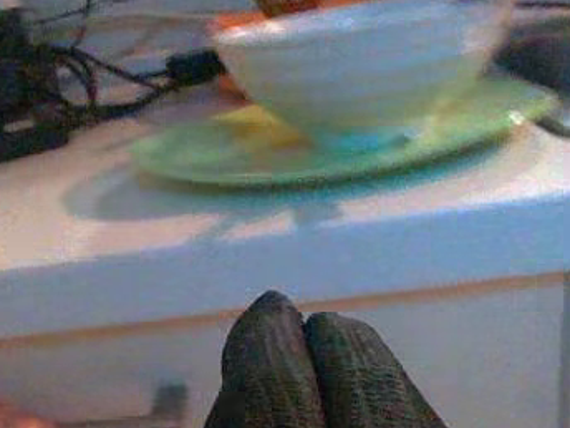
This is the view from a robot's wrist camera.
**Question:** am i right that the spot at <141, 123> is further from camera than the spot at <178, 380>
**Answer:** yes

**Question:** I'm trying to figure out how much farther back the spot at <57, 22> is than the spot at <15, 63>. Any idea?
**Answer:** Around 0.224m deeper.

**Question:** The spot at <526, 97> nearer to the lens than the spot at <88, 133>?
**Answer:** yes

**Question:** I want to know how far the spot at <436, 53> is from the camera.
**Answer:** Depth: 0.310m.

